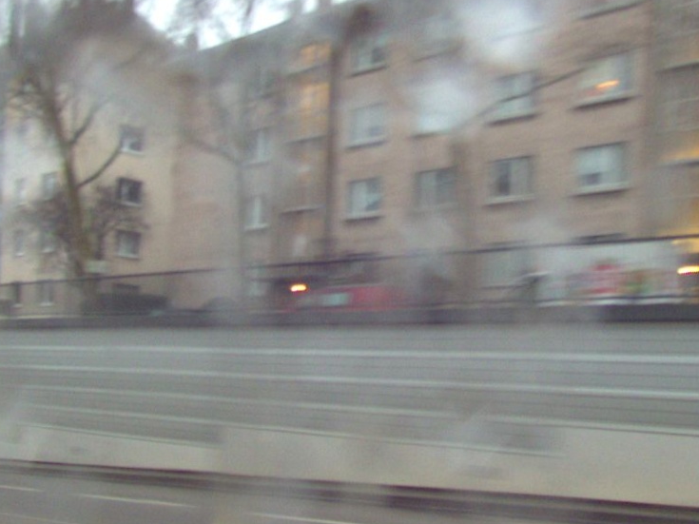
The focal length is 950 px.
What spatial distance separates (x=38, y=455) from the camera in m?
24.5

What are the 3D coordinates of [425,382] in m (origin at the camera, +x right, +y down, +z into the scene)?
(1.33, 2.06, 16.46)

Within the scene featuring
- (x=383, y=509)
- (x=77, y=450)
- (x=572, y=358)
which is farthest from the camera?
(x=77, y=450)

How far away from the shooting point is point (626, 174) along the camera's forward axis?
2973 cm

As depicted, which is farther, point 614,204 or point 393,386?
point 614,204

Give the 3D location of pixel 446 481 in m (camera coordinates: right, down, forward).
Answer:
(1.65, 3.63, 15.88)

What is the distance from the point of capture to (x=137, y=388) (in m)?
22.0

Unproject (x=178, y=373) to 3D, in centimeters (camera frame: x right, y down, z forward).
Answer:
(-382, 242, 2107)

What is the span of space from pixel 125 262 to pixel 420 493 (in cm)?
3949

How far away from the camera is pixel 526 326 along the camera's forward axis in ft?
50.2

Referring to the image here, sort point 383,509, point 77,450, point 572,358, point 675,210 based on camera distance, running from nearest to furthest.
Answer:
point 572,358
point 383,509
point 77,450
point 675,210

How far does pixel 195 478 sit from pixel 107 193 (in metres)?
28.5

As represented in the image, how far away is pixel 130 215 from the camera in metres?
53.7

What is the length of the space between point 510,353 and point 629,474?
2.75 metres

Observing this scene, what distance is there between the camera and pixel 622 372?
14059 millimetres

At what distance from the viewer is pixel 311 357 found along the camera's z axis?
18.4 meters

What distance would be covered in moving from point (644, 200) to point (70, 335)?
17.0m

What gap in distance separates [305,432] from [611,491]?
6.38 meters

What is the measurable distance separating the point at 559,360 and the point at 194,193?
31055 mm

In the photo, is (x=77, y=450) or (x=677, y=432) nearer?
(x=677, y=432)

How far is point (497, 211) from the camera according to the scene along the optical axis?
32527 mm

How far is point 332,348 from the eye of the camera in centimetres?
1803

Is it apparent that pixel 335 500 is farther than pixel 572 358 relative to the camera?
Yes
